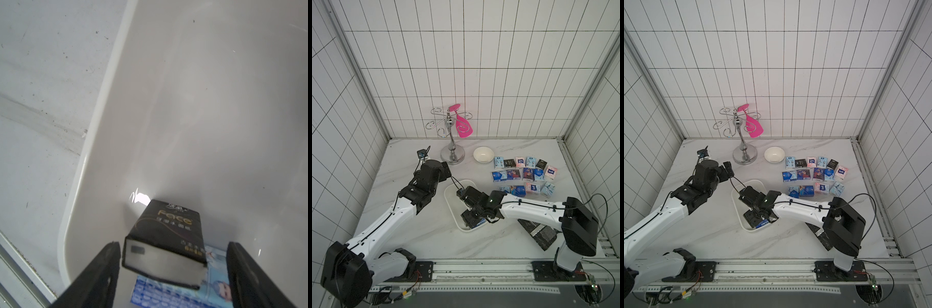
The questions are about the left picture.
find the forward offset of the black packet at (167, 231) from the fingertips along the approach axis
1.4 cm
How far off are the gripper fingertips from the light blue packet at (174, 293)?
3.5 cm
